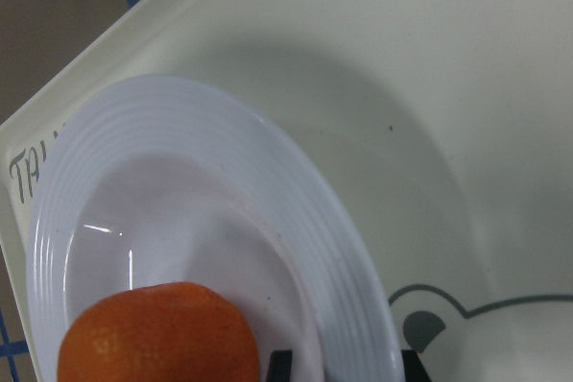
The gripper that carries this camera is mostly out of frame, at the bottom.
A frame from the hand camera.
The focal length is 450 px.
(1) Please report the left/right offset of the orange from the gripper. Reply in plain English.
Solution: About 6.4 cm to the left.
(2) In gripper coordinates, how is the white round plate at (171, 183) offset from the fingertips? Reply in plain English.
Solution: Go 7.1 cm to the left, 6.8 cm up and 3.7 cm forward.
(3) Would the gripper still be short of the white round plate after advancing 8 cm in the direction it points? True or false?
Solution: false
